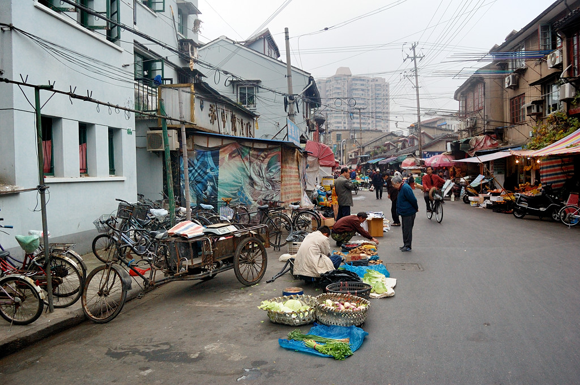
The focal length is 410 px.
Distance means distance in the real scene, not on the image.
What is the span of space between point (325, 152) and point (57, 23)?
50.7 ft

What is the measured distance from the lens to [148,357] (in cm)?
449

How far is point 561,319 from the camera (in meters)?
5.11

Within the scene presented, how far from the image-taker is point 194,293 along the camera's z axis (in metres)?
7.05

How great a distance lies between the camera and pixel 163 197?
13961mm

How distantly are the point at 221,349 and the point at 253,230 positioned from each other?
3.38m

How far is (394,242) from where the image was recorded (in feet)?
37.1

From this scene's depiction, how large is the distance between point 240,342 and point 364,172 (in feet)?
224

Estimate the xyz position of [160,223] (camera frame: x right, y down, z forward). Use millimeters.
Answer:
(-3304, 799, 10422)

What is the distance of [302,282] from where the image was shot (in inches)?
288

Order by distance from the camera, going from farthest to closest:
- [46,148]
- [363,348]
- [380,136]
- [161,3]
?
[380,136], [161,3], [46,148], [363,348]

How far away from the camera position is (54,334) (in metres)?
5.52

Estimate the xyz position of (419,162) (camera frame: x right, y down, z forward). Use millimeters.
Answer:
(11968, -2738, 37750)

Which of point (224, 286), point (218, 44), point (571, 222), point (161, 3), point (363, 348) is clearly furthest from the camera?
point (218, 44)

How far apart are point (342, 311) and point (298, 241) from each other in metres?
4.70

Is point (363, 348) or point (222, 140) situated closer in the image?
point (363, 348)

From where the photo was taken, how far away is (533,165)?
1938 cm

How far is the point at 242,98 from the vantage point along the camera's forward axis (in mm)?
29578

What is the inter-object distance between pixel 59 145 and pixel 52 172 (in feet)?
2.12

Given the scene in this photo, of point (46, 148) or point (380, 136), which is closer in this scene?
point (46, 148)

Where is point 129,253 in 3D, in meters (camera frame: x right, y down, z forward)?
(-3.23, 1.23, 8.27)

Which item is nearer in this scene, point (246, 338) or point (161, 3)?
point (246, 338)

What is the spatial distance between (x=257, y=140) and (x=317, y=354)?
34.2ft
